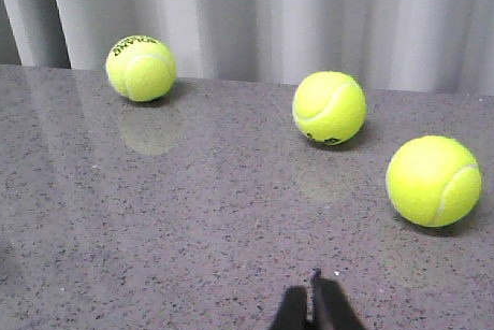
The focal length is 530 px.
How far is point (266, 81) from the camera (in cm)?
64.5
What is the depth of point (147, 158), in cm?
47.0
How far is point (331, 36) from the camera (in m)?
0.596
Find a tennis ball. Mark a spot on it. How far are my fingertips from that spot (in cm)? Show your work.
Where the fingertips would meet: pixel (317, 323), depth ≈ 11.7 cm
Tennis ball: pixel (432, 174), depth ≈ 36.0 cm
Forward = object depth - fingertip depth = 36.0 - 11.7 = 24.3 cm
Right of the fingertips ≈ 8.4 cm
Down from the fingertips ≈ -3.4 cm
Distance = √(forward² + right² + down²) = √(24.3² + 8.4² + (-3.4)²) = 25.9 cm
